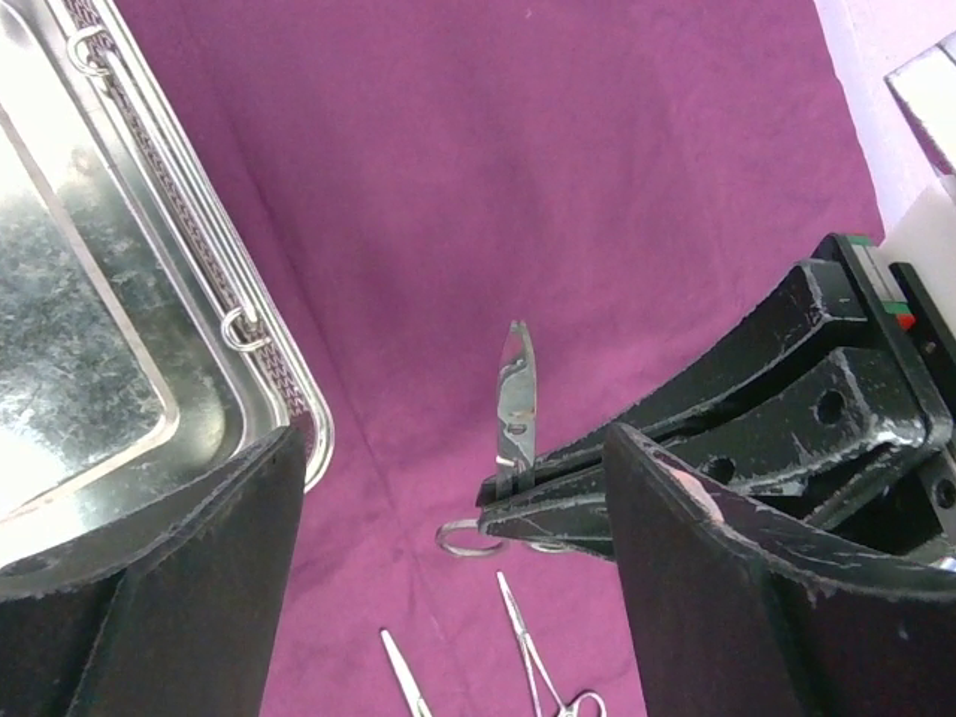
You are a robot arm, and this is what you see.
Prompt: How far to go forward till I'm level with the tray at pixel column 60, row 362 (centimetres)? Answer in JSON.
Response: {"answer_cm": 8.6}

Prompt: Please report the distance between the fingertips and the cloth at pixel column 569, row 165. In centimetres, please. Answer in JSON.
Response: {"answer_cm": 30.6}

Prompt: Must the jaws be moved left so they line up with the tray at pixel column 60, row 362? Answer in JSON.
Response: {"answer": true}

